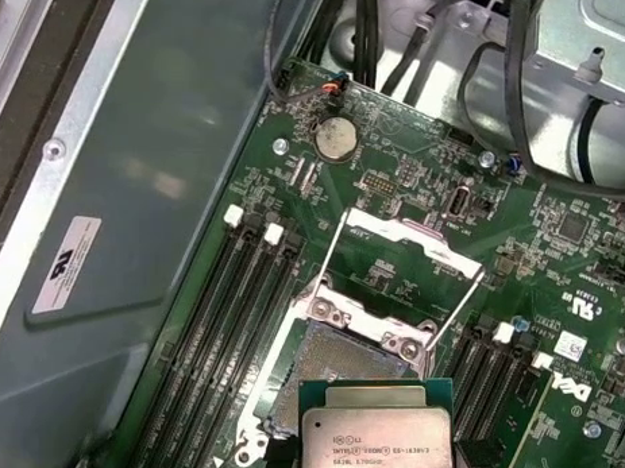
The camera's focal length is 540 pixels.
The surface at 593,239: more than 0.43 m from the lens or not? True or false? false
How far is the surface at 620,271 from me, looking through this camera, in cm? 25 cm or so.
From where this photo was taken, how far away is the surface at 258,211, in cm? Approximately 26 cm.
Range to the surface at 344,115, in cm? Somewhere near 26 cm.
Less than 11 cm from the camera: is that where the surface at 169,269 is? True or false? false
